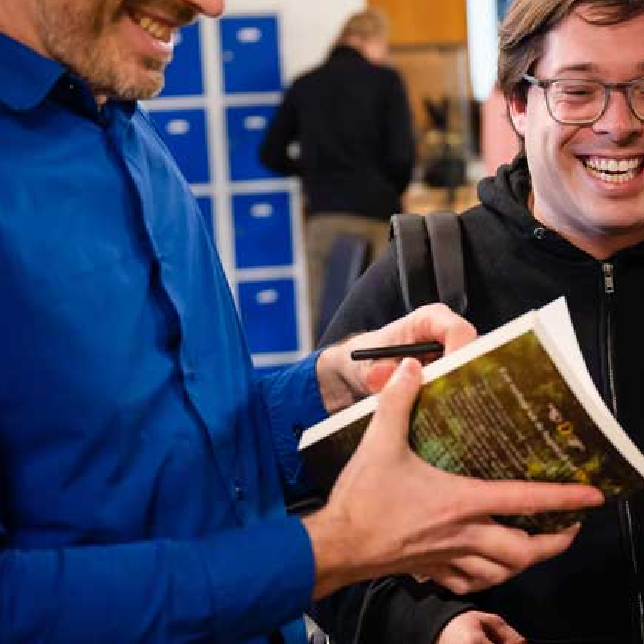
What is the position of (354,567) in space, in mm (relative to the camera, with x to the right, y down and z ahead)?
(25, 184, 1093)

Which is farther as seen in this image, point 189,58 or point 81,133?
point 189,58

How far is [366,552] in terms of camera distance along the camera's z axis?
109cm

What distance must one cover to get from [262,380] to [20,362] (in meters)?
0.45

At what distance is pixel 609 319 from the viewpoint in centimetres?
173

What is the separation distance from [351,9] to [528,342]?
6643mm

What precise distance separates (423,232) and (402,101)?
480 centimetres

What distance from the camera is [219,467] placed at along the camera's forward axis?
3.99 ft

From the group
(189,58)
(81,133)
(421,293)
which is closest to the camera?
(81,133)

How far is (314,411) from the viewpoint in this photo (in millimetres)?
1455

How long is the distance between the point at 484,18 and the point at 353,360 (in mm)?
15646

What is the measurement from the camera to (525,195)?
1.92 m

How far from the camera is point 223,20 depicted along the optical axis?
6.96 meters

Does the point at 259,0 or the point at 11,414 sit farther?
the point at 259,0

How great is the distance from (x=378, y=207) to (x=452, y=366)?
18.0 feet

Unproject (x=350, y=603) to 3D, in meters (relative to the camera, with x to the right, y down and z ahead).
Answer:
(0.03, 0.33, 1.72)

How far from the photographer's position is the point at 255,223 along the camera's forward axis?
737 centimetres

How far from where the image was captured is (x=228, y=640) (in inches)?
41.3

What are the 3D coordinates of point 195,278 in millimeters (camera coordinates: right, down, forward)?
(-114, -39, 1308)

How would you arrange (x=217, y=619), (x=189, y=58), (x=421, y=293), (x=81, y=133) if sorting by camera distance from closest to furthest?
1. (x=217, y=619)
2. (x=81, y=133)
3. (x=421, y=293)
4. (x=189, y=58)

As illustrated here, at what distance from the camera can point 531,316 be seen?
3.58 ft

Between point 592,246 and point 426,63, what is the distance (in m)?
7.43
